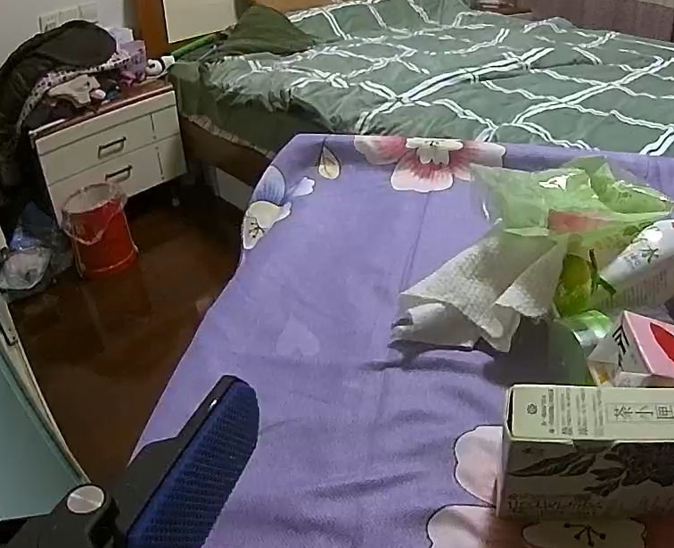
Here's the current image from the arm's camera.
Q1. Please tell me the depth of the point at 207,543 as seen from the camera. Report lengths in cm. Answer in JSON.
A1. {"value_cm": 27}

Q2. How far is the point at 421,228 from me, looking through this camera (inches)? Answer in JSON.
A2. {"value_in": 21}

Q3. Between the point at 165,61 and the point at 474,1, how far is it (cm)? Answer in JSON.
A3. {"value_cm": 218}

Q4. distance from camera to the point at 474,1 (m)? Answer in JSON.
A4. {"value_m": 3.27}

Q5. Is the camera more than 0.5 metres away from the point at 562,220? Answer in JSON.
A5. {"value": false}

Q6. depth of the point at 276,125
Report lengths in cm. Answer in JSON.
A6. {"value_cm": 162}

